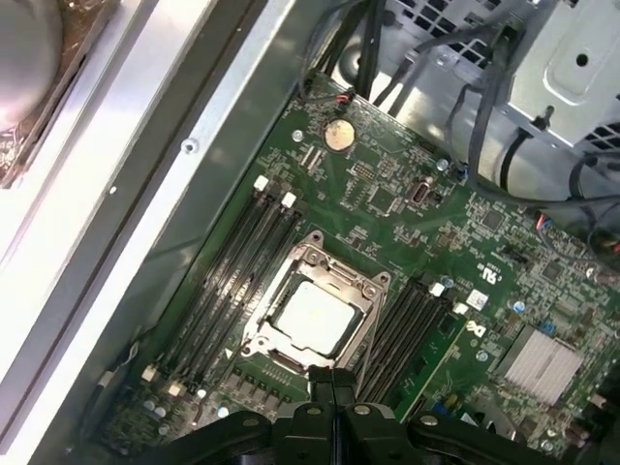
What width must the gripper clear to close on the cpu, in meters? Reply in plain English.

Edge to edge, the cpu spans 0.045 metres.

